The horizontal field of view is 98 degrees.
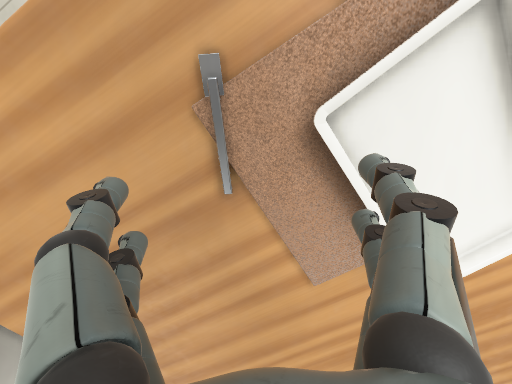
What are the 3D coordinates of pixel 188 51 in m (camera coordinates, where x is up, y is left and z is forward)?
(0.188, 0.091, 0.301)

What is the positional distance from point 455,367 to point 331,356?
0.793 metres

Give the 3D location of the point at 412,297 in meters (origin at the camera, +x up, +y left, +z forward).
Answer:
(-0.021, -0.031, 0.044)

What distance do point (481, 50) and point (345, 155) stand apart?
0.754ft

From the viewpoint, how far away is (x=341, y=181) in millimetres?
395

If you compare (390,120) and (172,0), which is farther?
(390,120)

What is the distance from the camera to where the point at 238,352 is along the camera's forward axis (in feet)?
2.028

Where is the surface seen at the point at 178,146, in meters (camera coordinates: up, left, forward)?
(0.072, 0.123, 0.357)

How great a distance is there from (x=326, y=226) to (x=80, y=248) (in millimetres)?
420

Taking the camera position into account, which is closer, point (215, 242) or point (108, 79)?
point (108, 79)

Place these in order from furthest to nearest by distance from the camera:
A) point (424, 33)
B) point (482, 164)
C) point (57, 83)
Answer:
1. point (482, 164)
2. point (57, 83)
3. point (424, 33)

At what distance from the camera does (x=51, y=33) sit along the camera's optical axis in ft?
0.931

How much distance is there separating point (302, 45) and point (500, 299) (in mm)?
797

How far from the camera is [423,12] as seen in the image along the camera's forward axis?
293 millimetres

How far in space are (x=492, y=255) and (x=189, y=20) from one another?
2.234 feet

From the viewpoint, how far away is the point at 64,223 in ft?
1.332

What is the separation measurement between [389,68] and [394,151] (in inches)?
5.38

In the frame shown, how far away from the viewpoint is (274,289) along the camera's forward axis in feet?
1.692

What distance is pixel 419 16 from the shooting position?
0.966 ft

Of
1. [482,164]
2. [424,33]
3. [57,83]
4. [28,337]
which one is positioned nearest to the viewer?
[28,337]

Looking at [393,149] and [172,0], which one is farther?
[393,149]

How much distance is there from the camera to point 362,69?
0.318 metres

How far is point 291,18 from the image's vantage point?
0.292 meters
